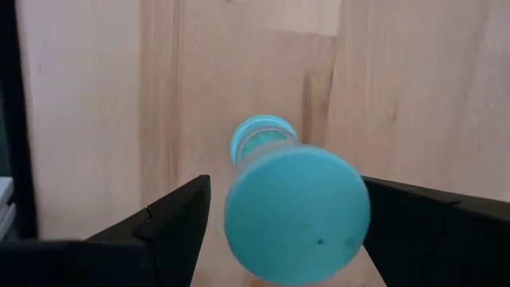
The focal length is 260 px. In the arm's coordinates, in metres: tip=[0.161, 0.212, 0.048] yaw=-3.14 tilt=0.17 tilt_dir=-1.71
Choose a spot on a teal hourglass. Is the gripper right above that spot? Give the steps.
Teal hourglass: at (295, 210)
Going straight down, the gripper lands at: (278, 187)
Gap right in the picture ≈ -0.001 m
Gap up in the picture ≈ 0.008 m, after correcting for the viewing angle (in raw pixels, the point is below the landing spot)
Picture right, in the arm's axes = (cos(yaw), sin(yaw)) = (cos(-3.14), sin(-3.14)) = (-1.000, -0.002)
Picture up, in the arm's axes = (-sin(yaw), cos(yaw)) = (0.002, -1.000)
Move = gap right * picture right + gap up * picture up = -0.001 * (-1.000, -0.002) + 0.008 * (0.002, -1.000) = (0.001, -0.008) m
Goal = tip + move = (0.161, 0.212) + (0.001, -0.008) = (0.162, 0.204) m
Length of the move = sqrt(0.001^2 + (-0.008)^2) = 0.008 m
Lined up (within 0.02 m)? 0.008 < 0.02, so yes
